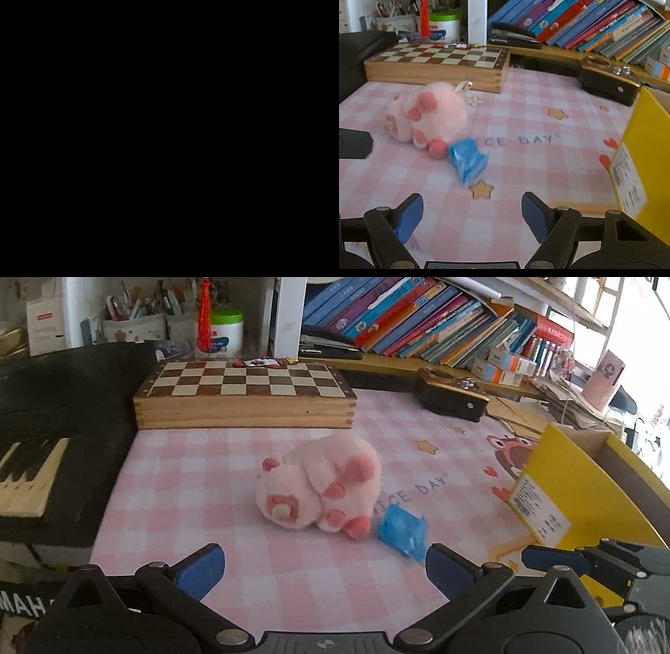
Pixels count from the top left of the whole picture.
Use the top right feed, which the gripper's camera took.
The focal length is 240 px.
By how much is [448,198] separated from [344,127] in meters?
0.215

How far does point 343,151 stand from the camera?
115 millimetres

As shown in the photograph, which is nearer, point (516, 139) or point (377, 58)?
point (516, 139)

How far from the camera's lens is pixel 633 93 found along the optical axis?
42.5 cm

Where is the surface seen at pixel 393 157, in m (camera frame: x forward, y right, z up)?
(0.267, -0.135, -0.028)

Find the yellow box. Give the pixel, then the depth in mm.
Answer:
(663,171), 168 mm

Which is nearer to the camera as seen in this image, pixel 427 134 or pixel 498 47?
pixel 427 134

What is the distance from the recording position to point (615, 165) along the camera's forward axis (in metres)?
0.265

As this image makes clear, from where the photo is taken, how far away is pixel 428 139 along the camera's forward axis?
0.266m

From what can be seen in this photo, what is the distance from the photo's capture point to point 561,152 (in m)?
0.307

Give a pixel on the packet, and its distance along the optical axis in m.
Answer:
(468, 159), 0.249 m

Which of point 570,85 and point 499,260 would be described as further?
point 570,85

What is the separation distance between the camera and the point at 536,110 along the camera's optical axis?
38.7 centimetres

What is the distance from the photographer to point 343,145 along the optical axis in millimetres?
115

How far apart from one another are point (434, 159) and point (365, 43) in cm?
40.8

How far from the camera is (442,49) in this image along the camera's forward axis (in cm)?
47.1

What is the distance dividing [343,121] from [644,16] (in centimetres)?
72.3

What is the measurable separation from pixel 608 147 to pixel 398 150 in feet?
0.958

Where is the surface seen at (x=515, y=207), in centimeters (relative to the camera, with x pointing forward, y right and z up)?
(23.0, 1.2, -7.3)
